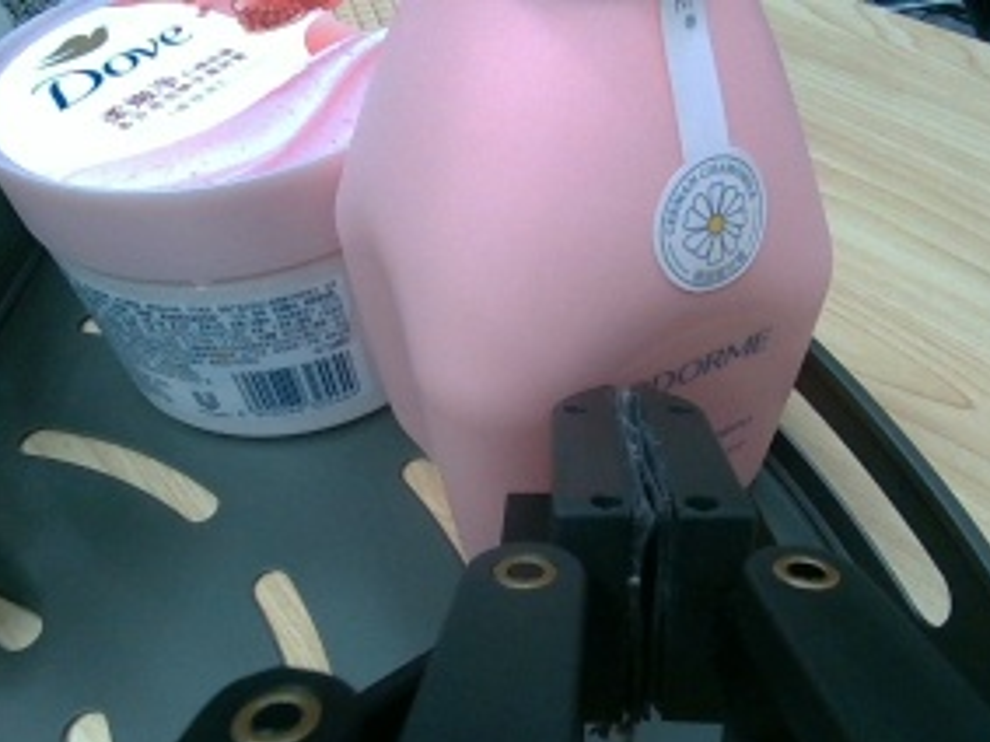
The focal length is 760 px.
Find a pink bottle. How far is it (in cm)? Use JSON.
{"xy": [585, 236], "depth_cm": 10.3}
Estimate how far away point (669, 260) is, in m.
0.106
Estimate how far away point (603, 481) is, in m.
0.080
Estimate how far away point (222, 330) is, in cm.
15.0
